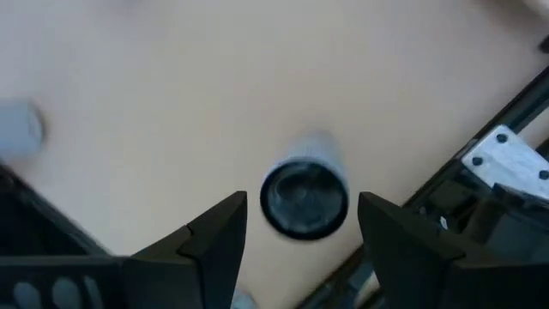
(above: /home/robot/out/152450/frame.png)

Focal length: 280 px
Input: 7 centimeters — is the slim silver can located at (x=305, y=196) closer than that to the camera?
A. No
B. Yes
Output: A
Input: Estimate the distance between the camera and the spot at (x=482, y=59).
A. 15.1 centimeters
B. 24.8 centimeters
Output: B
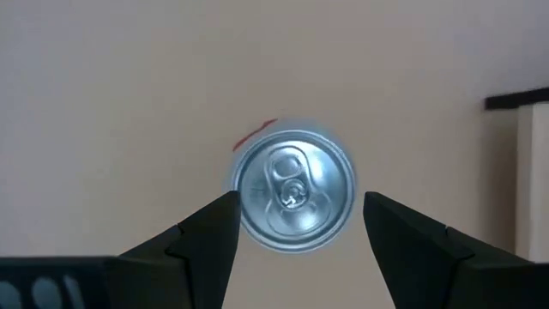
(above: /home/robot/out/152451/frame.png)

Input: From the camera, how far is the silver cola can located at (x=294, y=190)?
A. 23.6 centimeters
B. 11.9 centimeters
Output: B
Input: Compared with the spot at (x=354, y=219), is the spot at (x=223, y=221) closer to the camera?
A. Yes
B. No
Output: A
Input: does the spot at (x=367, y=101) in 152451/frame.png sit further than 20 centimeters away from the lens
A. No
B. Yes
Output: B
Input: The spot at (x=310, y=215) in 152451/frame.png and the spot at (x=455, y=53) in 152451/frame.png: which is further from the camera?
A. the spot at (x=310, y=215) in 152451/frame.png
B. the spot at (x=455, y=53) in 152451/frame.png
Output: B
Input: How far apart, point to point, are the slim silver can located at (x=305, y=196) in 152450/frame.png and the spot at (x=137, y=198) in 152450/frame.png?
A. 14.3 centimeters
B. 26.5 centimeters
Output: B
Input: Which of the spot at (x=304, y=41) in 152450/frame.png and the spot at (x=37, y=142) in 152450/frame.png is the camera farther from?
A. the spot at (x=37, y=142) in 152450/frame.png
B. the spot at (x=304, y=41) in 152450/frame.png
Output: A
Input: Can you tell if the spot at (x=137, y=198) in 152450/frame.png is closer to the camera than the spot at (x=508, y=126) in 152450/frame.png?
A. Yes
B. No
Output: B
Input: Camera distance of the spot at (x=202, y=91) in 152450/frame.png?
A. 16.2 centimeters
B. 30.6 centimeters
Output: B
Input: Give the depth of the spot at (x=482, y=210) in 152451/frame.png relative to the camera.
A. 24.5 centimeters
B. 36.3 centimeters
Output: A
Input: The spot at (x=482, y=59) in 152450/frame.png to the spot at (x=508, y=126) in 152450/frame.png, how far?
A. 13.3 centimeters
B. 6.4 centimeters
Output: B
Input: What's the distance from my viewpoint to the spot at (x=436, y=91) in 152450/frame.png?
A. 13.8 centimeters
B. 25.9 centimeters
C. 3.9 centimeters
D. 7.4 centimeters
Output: B
